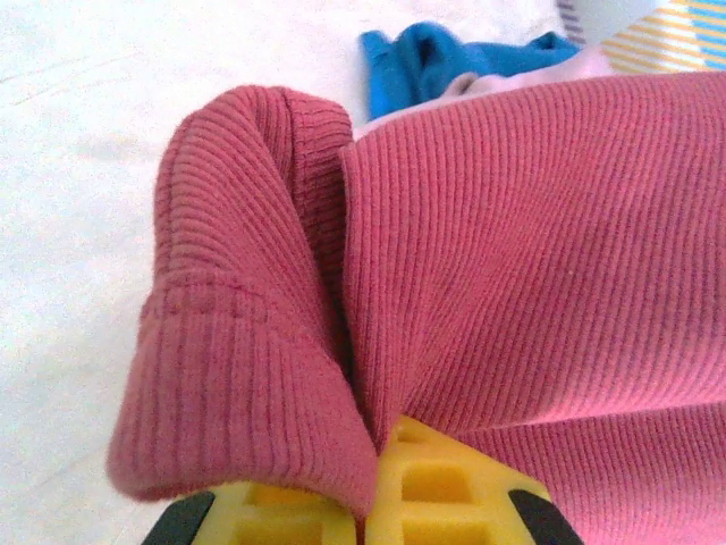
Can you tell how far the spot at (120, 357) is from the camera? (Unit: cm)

18.1

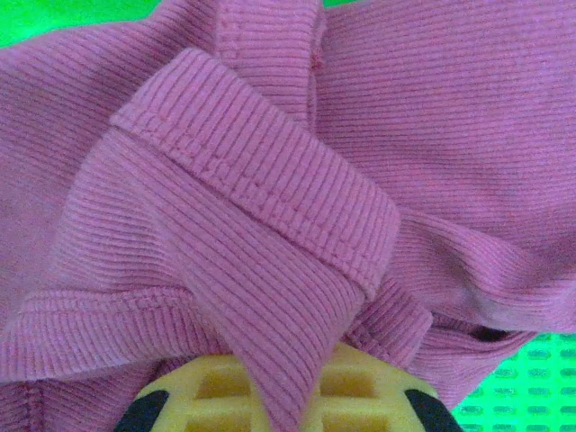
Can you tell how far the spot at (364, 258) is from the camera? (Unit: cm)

6.9

